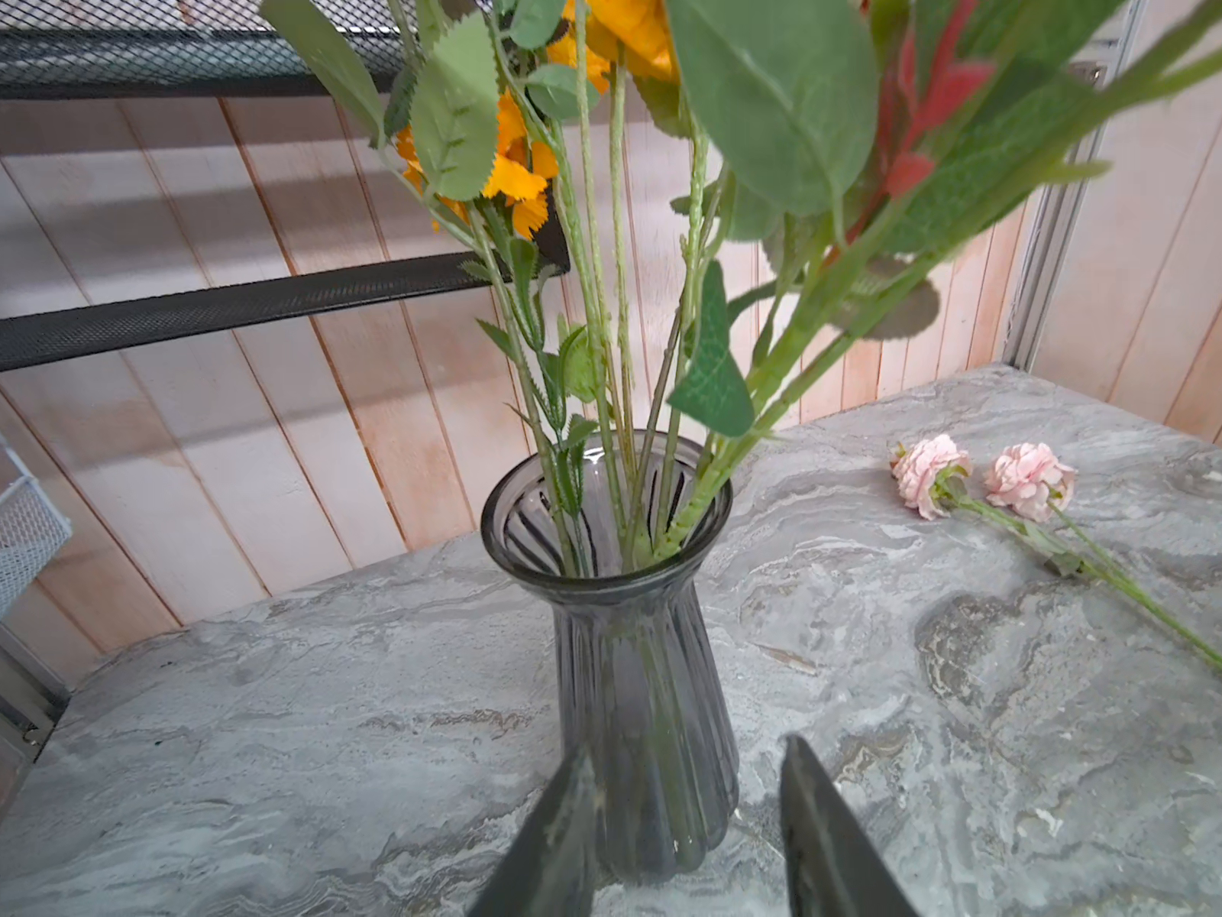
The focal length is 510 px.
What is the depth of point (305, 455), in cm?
44.2
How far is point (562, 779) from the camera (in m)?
0.082
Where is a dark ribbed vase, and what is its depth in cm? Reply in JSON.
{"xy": [641, 701], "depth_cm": 21.8}
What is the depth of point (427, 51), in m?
0.178
